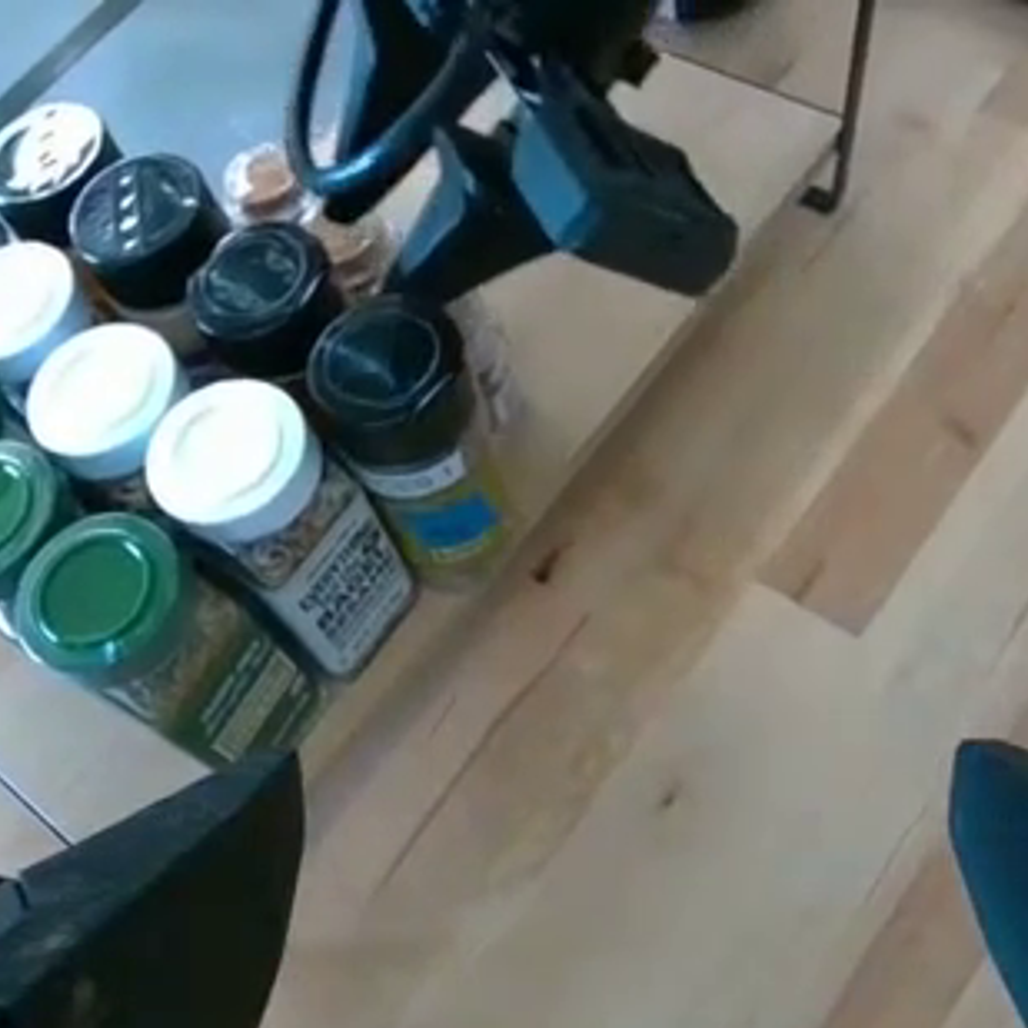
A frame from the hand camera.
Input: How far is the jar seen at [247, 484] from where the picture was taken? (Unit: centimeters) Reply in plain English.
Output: Approximately 27.7 centimetres.
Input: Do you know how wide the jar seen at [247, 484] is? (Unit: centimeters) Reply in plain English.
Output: Probably around 3.8 centimetres.
